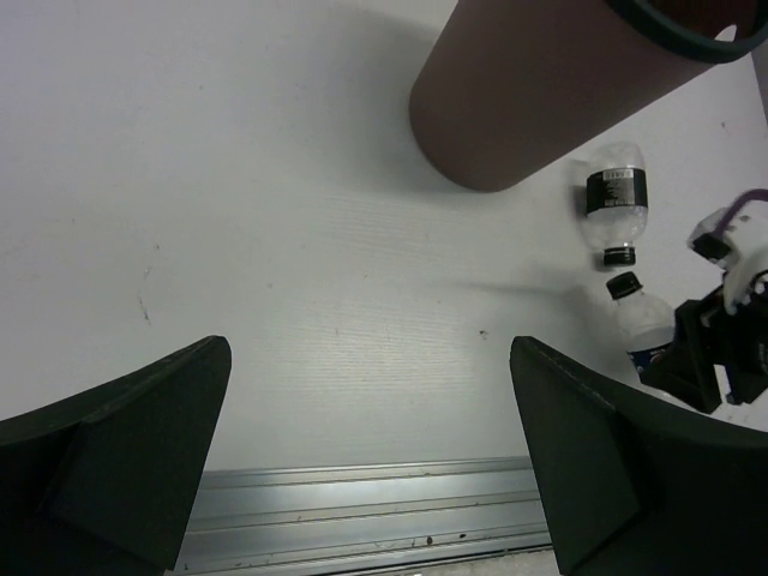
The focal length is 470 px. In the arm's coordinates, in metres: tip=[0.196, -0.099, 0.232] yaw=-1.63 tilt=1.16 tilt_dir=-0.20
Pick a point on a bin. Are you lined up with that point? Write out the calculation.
Bin: at (540, 96)
Spot straight below the gripper: (281, 388)
Gap right in the picture ≈ 0.153 m
Gap up in the picture ≈ 0.199 m
Picture right, in the arm's axes = (cos(yaw), sin(yaw)) = (cos(-1.63), sin(-1.63)) = (-0.059, -0.998)
Picture up, in the arm's axes = (-sin(yaw), cos(yaw)) = (0.998, -0.059)
Move = gap right × picture right + gap up × picture up = 0.153 × (-0.059, -0.998) + 0.199 × (0.998, -0.059) = (0.190, -0.164) m
New position = tip + move = (0.196, -0.099) + (0.190, -0.164) = (0.386, -0.263) m
Length of the move = √(0.190² + (-0.164)²) = 0.251 m
Lined up (within 0.02 m)? 0.251 ≥ 0.02, so no
